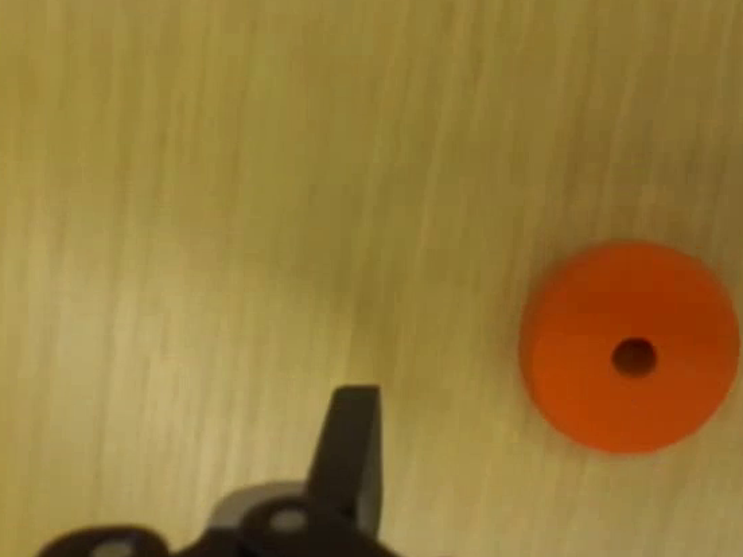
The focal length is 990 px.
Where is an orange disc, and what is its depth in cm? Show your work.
Location: (629, 337)
Edges: (521, 347), (738, 347)
Span in pixels = 738 - 521 = 217 px
Actual span ≈ 3.6 cm
Depth = focal length * actual span / span in pixels = 990 * 3.6 / 217 = 16.4 cm
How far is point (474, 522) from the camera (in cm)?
18.1
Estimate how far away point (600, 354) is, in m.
0.16
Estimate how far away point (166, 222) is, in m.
0.17
